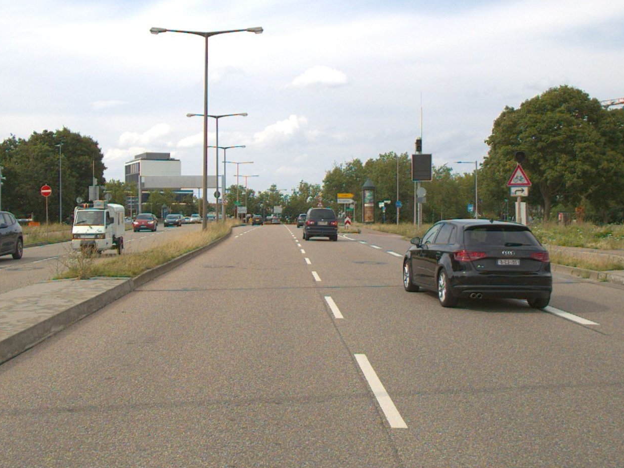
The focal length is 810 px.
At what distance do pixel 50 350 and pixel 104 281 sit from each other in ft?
18.5

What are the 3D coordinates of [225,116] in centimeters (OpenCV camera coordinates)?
(-802, -1043, 7476)

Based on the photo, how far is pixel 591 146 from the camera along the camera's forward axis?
6836 cm

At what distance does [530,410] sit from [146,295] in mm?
8750

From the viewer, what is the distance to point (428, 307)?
13277 millimetres

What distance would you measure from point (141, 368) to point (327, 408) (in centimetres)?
226

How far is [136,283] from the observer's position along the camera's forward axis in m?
15.3

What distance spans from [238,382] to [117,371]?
3.93 feet

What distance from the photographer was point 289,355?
875 cm

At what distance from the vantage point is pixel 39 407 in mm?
6191

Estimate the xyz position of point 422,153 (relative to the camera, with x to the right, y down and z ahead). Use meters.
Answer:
(7.17, -5.01, 53.31)

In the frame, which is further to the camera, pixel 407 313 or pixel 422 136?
pixel 422 136

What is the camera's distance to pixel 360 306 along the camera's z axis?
13.3 metres

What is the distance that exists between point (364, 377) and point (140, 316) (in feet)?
15.7

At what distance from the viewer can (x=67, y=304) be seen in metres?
10.8

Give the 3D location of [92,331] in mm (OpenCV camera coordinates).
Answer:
(-2732, 1154, 9994)

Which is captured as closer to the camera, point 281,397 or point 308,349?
point 281,397

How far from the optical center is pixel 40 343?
8941mm

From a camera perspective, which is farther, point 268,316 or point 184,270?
point 184,270

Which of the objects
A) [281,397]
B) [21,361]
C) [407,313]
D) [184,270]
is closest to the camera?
[281,397]

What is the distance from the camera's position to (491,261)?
12380 millimetres

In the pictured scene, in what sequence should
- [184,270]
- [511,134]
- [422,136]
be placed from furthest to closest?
[511,134] → [422,136] → [184,270]

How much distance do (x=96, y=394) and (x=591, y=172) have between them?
66.0 meters
